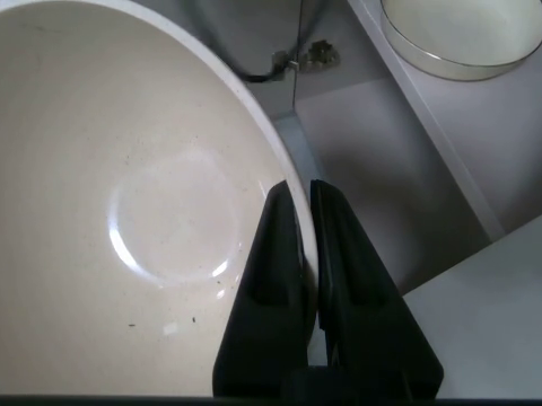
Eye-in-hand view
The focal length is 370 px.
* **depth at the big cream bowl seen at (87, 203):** 17.0 cm
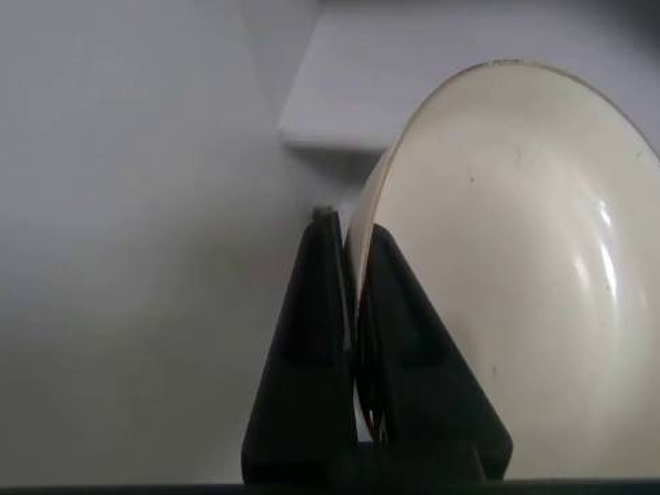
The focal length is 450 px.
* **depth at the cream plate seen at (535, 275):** 15.9 cm
